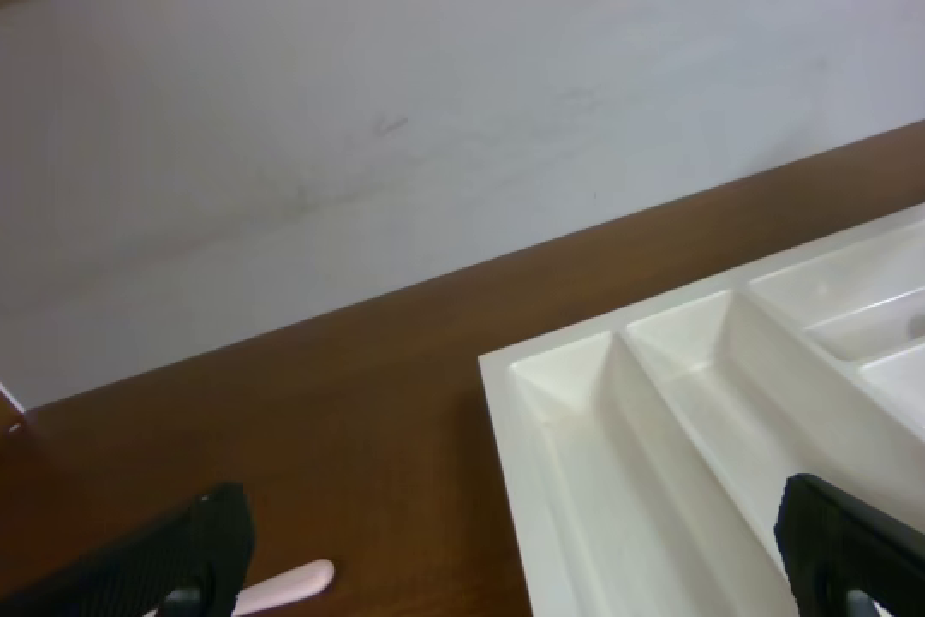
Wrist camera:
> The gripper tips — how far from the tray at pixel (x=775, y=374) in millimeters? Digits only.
272
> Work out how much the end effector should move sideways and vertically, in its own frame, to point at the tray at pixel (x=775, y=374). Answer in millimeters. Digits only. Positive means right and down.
149, 104
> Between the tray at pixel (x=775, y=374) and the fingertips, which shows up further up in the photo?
the tray at pixel (x=775, y=374)
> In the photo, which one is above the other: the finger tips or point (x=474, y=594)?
the finger tips
